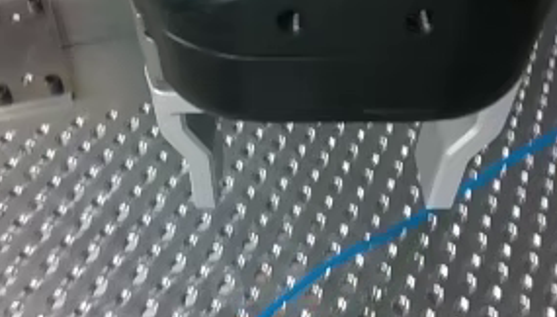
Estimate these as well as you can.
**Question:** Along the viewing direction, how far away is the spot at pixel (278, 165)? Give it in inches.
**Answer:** 13.7 inches

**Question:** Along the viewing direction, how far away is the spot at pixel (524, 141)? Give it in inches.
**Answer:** 14.8 inches

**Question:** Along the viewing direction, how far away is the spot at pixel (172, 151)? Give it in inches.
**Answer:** 13.7 inches

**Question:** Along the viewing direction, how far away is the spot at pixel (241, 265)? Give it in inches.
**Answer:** 12.2 inches

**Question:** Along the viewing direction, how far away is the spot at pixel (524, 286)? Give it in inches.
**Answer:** 12.3 inches

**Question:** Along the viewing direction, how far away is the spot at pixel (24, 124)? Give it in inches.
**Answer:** 13.9 inches

